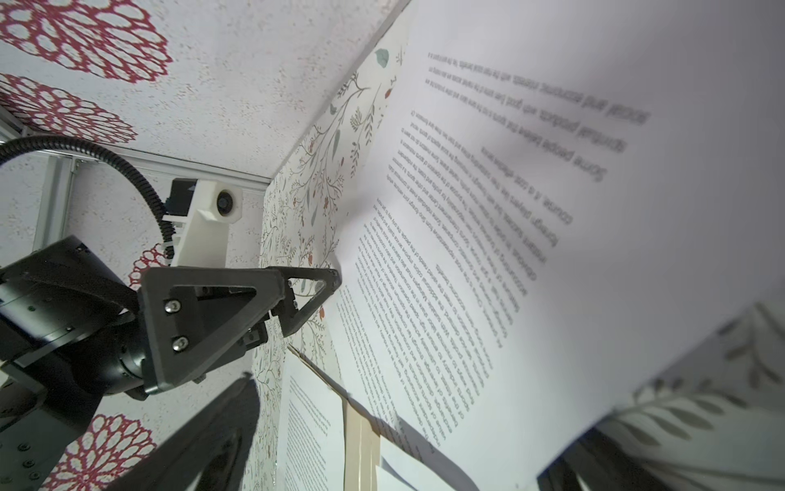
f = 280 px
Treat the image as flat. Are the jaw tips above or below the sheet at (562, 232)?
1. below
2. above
1.
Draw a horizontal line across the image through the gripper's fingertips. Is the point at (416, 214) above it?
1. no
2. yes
2.
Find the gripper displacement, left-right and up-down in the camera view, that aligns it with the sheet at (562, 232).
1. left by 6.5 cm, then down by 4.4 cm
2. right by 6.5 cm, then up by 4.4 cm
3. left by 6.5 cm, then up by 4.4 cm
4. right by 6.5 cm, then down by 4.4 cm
2.
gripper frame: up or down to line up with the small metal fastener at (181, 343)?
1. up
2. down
2.
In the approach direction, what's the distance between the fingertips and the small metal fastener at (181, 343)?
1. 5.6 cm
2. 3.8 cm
1.
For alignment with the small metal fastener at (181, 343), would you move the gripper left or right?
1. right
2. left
2.
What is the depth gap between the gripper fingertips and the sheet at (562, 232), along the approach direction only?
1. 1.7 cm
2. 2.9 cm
2.
